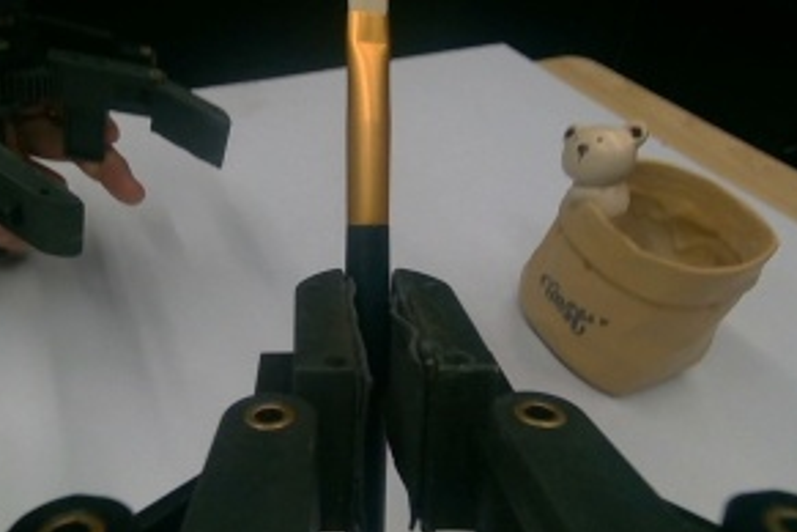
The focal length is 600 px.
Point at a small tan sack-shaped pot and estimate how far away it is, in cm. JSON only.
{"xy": [634, 278], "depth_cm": 22.5}
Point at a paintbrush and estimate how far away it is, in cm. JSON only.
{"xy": [368, 20], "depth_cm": 8.5}
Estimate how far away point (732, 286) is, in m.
0.218
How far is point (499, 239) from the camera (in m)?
0.347
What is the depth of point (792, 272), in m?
0.332
